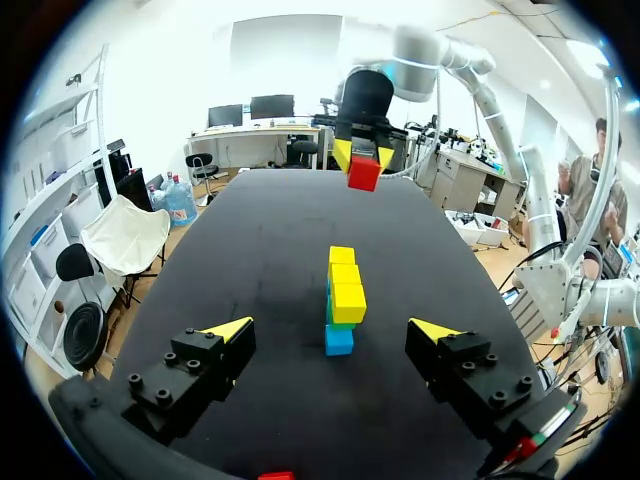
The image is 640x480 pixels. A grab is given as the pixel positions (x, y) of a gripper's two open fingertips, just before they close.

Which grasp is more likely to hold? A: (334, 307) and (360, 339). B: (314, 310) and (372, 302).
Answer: B

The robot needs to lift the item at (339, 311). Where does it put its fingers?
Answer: [[315, 319], [364, 279]]

